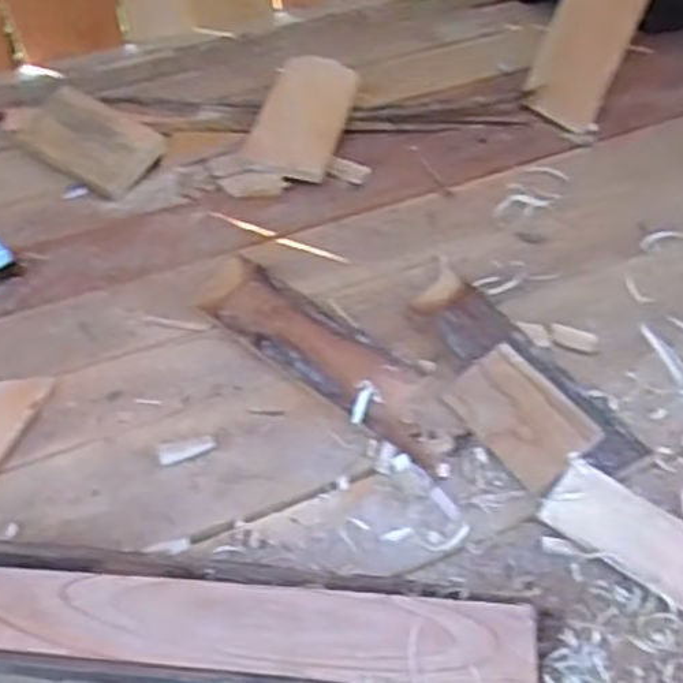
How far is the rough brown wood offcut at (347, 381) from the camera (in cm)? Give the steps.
Edges: (214, 274), (455, 443)
Actual size ≈ 27.4 cm
Apparent size = sqrt((455 - 214)^2 + (443 - 274)^2) = 294 px
Focal length ≈ 870 px
Depth = focal length * actual size / apparent size = 870 * 27.4 / 294 = 81.1 cm
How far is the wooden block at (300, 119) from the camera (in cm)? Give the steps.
Edges: (324, 57), (280, 175)
Actual size ≈ 14.9 cm
Apparent size = sqrt((324 - 280)^2 + (175 - 57)^2) = 126 px
Depth = focal length * actual size / apparent size = 870 * 14.9 / 126 = 102.9 cm
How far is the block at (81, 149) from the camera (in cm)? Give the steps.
Edges: (33, 108), (147, 174)
Actual size ≈ 15.2 cm
Apparent size = sqrt((147 - 33)^2 + (174 - 108)^2) = 132 px
Depth = focal length * actual size / apparent size = 870 * 15.2 / 132 = 100.2 cm
